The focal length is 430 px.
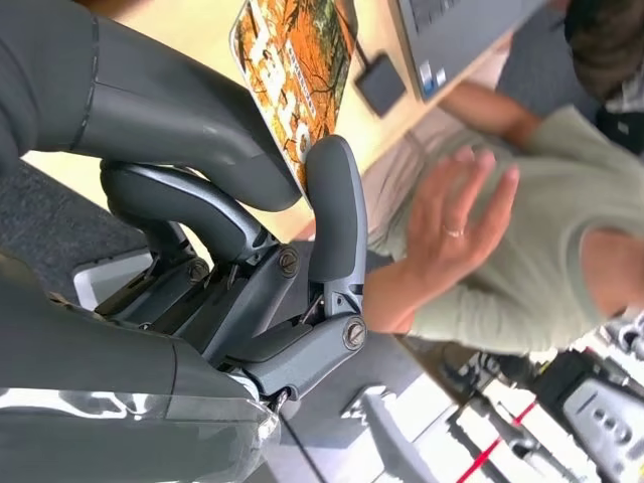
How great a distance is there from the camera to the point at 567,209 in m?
0.643

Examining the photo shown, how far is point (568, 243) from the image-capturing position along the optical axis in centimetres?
63.2

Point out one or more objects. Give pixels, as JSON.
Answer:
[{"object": "card", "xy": [294, 69]}]

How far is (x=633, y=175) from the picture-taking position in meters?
0.642

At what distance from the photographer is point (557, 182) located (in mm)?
665

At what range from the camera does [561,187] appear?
0.658 m

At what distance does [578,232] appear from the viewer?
0.631 metres

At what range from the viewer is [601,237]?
2.033ft
